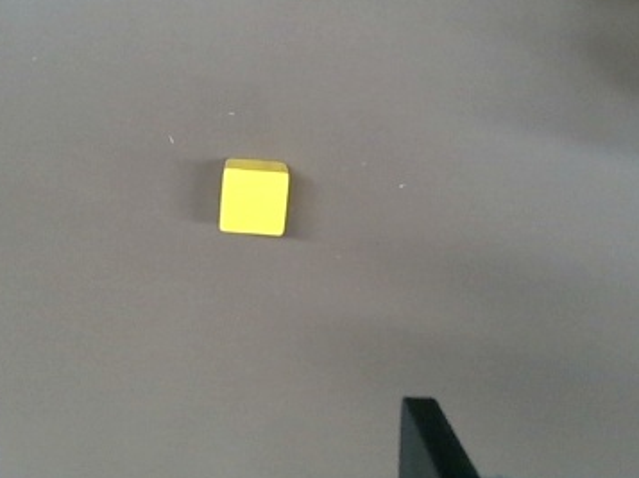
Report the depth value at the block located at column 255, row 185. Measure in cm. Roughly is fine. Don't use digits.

Fifty-two centimetres

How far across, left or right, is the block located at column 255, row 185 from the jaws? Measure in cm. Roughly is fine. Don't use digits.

Two centimetres right

